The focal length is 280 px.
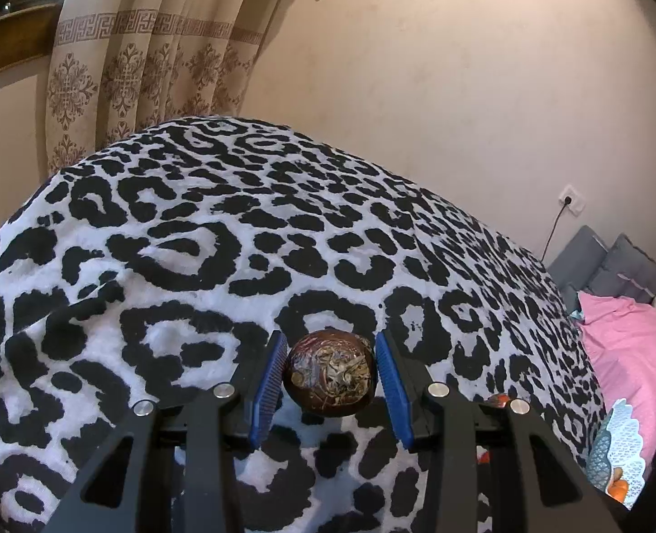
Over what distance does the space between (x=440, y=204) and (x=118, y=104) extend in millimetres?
614

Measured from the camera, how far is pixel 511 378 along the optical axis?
209 millimetres

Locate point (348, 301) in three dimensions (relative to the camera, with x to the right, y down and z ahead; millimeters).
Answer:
(15, 25, 202)

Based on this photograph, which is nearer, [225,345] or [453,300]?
[225,345]

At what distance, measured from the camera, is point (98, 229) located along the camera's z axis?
0.146 meters

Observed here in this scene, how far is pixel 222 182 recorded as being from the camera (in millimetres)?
243

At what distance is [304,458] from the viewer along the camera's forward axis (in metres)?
0.119

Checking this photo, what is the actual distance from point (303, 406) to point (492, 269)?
343 millimetres

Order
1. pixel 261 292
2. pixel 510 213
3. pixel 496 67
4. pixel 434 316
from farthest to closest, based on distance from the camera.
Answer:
pixel 510 213
pixel 496 67
pixel 434 316
pixel 261 292

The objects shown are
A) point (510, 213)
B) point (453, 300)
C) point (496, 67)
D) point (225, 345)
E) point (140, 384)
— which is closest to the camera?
point (140, 384)

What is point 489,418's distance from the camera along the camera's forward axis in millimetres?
65

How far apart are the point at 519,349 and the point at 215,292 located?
297 mm

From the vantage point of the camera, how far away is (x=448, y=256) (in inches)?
12.22

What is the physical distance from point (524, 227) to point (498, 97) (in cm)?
60.9

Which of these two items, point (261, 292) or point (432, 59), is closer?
point (261, 292)

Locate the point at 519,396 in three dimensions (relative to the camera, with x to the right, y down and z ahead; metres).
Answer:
(0.181, 0.123, 0.197)

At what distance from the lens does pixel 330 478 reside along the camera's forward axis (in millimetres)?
115

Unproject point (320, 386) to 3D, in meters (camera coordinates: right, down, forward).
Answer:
(-0.003, 0.048, 0.104)

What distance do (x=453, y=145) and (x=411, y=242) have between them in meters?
0.893

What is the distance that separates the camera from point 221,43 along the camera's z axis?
55.5 centimetres

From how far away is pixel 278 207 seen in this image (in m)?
0.248

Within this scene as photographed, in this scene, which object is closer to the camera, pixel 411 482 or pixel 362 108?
pixel 411 482

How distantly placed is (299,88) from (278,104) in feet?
0.352
